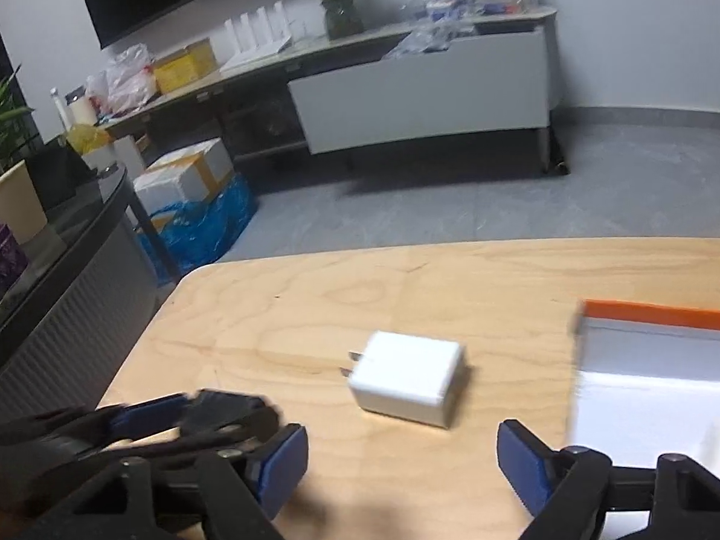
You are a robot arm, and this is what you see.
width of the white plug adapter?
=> 2.1 in
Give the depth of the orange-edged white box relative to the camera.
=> 7.4 in
